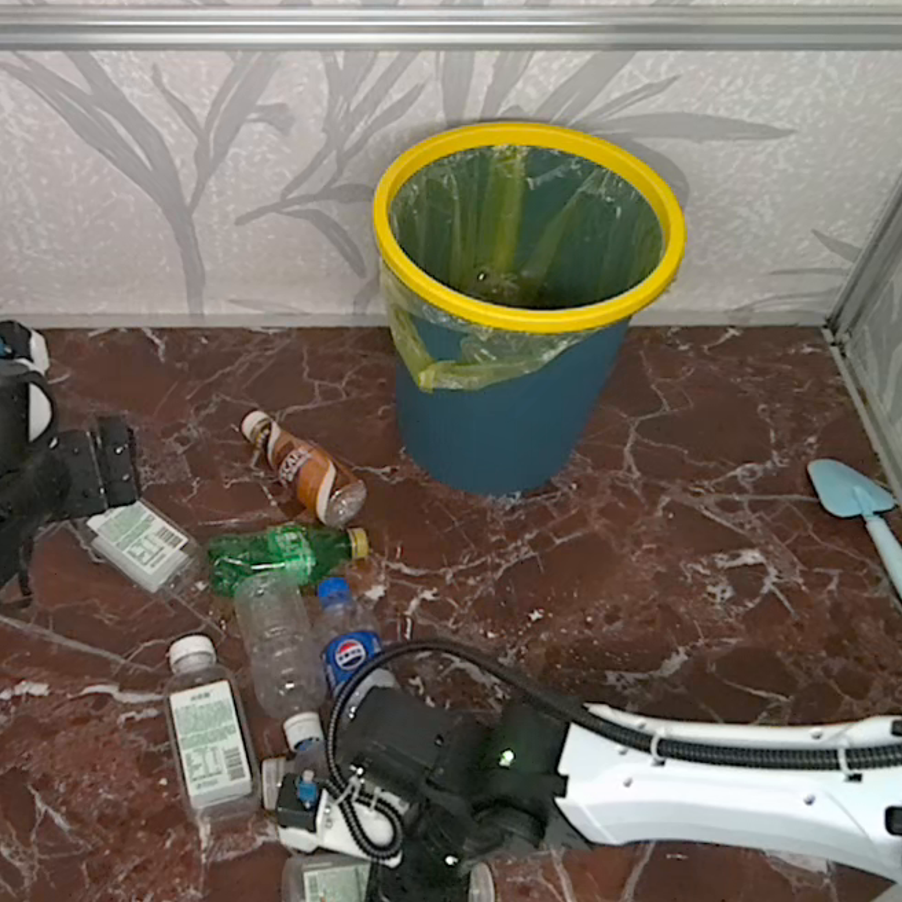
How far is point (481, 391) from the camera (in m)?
0.899
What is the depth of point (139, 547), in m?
0.992
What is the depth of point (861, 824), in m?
0.457
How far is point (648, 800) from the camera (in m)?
0.535
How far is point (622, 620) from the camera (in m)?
0.990
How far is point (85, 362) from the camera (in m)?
1.212
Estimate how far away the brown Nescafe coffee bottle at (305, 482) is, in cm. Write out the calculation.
Opposite edges: (253, 446), (357, 519)
Physical size: about 13.8 cm
Size in the image = sqrt((357 - 253)^2 + (519 - 446)^2) = 127 px
Focal length: about 1010 px
Distance = focal length * physical size / size in the image = 1010 * 13.8 / 127 = 109.7 cm
